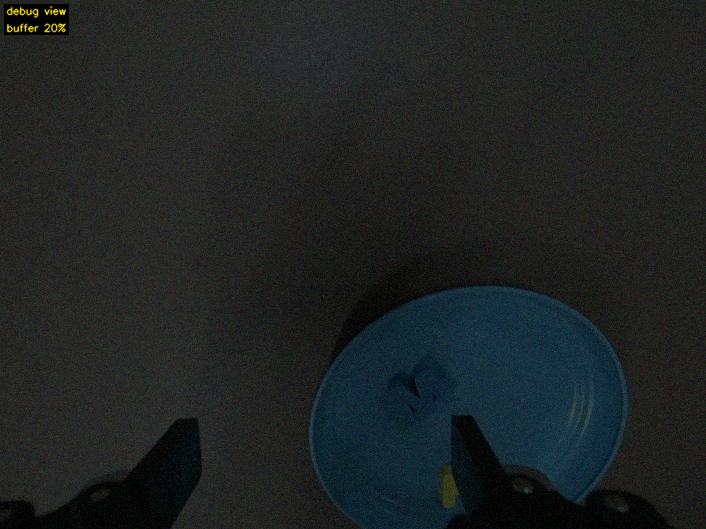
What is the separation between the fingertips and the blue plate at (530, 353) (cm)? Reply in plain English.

16.2 cm.

